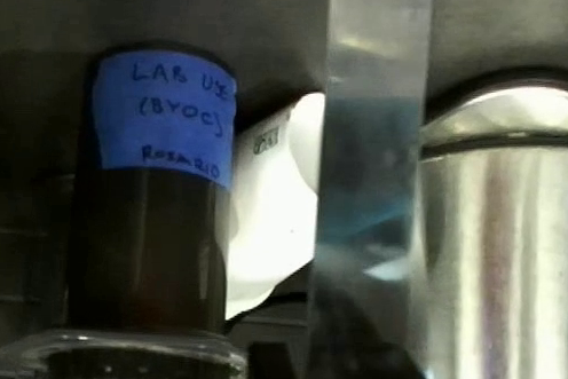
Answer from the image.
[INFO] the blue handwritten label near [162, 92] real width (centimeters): 5.4
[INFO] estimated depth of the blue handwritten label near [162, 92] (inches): 12.3
